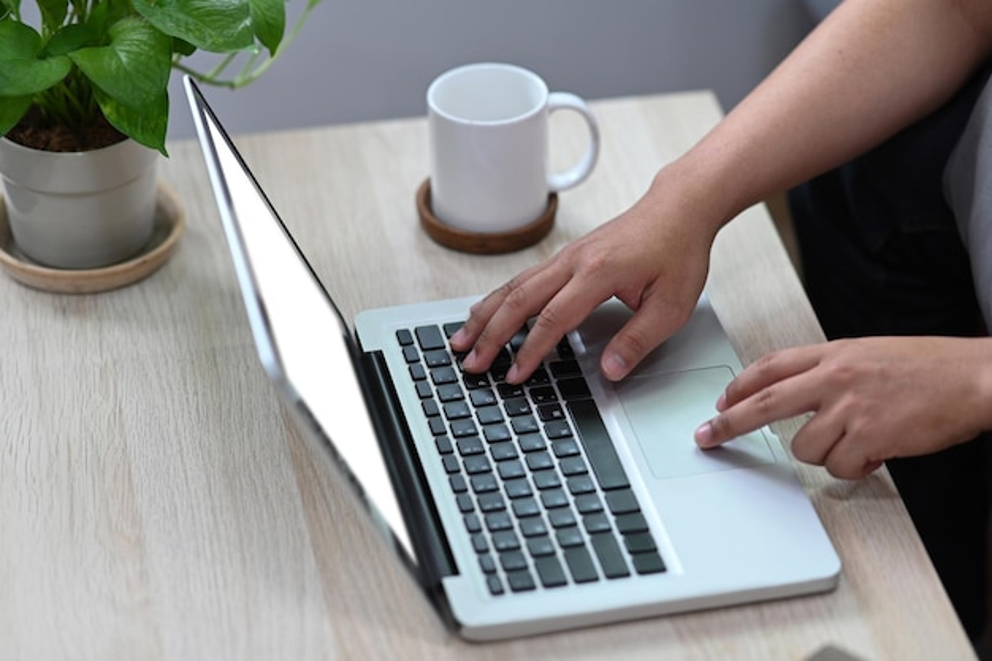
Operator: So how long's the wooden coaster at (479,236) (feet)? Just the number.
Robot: 0.3
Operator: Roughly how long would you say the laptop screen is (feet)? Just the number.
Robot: 1.0
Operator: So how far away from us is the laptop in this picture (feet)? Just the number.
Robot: 4.3
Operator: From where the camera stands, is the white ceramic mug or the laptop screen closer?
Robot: laptop screen
